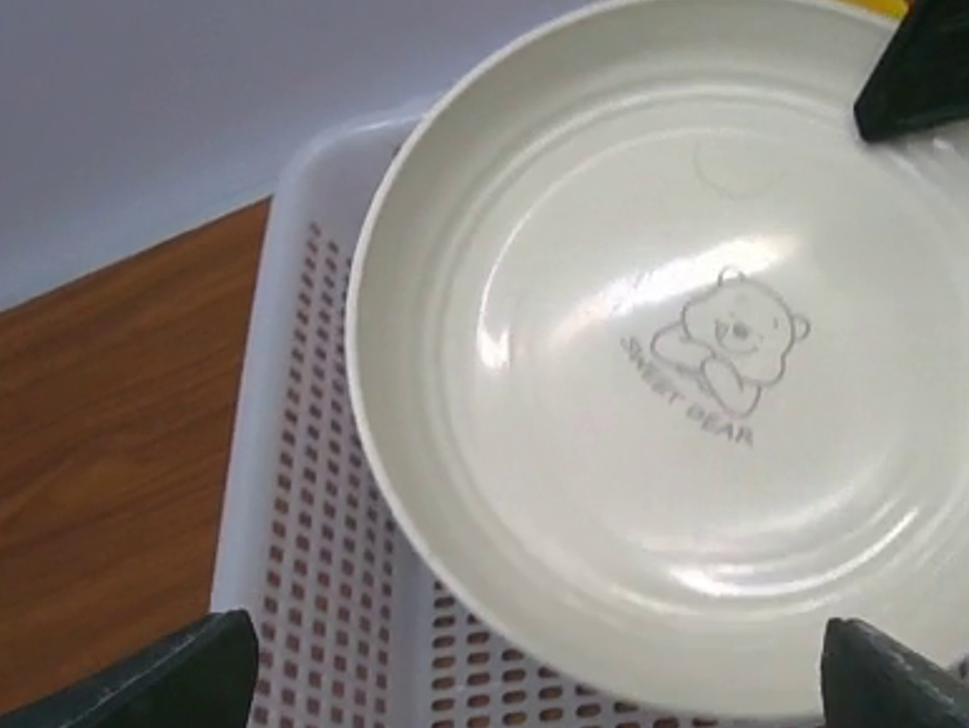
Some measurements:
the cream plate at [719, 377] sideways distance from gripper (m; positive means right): 0.044
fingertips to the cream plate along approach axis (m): 0.116
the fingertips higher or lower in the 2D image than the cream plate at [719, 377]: lower
